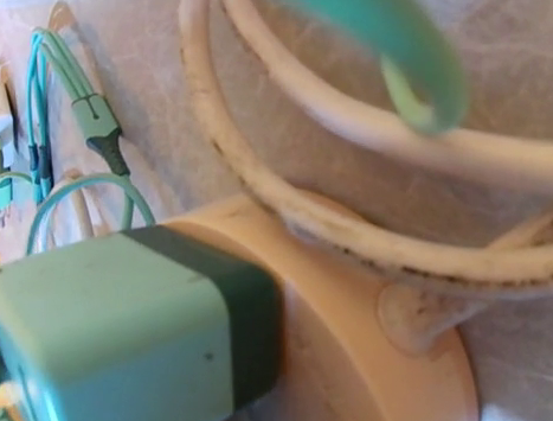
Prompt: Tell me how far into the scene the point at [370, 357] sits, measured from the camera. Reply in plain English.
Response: It's 7.8 cm away.

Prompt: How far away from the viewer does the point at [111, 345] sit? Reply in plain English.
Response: Maybe 6.6 cm.

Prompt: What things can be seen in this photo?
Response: There is a green block with a dark band, a rounded peach-coloured object, thick pale cables, and thinner green cables.

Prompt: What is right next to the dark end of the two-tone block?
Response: A rounded peach-coloured object is right next to the dark end of the block.

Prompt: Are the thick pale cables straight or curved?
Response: Curved

